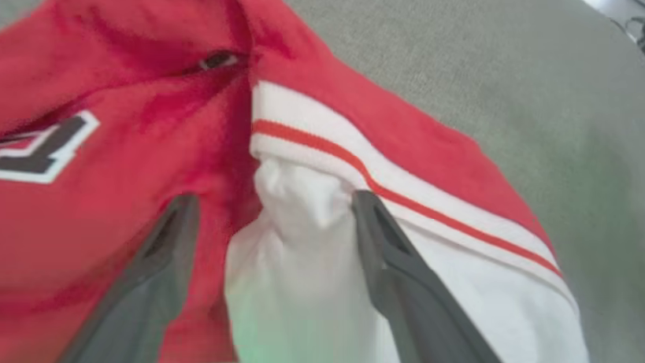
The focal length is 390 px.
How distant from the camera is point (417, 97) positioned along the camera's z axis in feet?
0.793

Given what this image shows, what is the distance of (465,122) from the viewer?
0.249 metres

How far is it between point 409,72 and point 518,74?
0.111 m

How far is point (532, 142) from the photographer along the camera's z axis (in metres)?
0.270

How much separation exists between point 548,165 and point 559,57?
14.2 centimetres

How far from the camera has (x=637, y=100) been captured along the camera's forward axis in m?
0.362

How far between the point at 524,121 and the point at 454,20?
0.099 metres

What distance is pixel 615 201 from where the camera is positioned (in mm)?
280

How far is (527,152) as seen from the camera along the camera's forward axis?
0.262m

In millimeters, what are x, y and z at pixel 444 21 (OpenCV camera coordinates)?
(95, -124, 303)

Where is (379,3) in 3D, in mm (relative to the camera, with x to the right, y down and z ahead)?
(42, -131, 283)

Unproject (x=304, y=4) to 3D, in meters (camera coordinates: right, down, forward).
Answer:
(-0.012, -0.117, 0.250)

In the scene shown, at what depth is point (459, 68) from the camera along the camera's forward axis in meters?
0.278

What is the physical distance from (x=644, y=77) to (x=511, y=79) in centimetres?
19.5

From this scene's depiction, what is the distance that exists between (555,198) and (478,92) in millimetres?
83

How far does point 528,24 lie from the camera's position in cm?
36.2

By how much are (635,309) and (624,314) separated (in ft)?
0.039

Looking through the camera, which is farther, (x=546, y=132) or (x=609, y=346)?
(x=546, y=132)

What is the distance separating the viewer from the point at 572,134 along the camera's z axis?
296 mm
